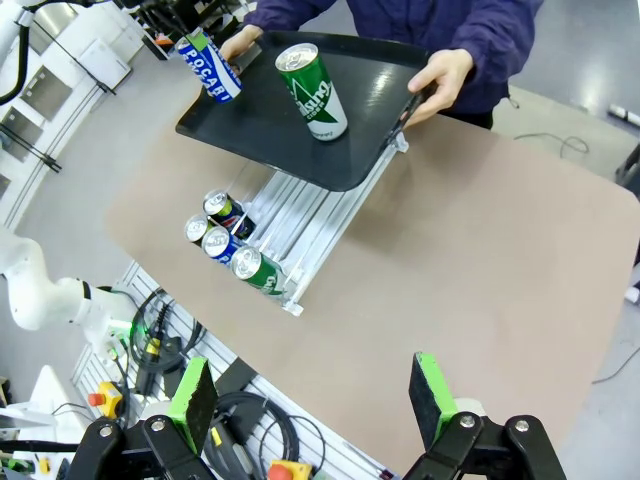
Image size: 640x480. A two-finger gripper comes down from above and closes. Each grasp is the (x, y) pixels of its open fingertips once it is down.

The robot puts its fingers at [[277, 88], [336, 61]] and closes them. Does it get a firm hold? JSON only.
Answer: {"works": true}

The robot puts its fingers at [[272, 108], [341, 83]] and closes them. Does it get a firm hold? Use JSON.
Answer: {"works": false, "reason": "slips"}

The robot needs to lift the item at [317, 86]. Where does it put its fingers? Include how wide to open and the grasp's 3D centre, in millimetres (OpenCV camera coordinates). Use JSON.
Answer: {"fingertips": [[280, 89], [333, 61]], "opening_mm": 76, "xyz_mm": [-18, -219, 424]}

